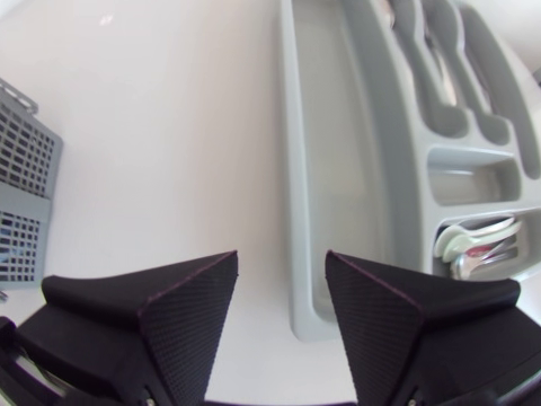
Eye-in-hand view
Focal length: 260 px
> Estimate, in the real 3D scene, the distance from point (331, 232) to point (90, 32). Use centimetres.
36.8 centimetres
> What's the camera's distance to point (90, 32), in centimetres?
21.3 centimetres
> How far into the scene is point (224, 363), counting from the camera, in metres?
0.154 metres
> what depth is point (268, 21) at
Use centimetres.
21.6 centimetres
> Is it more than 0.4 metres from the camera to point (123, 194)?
no
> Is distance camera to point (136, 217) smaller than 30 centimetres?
yes
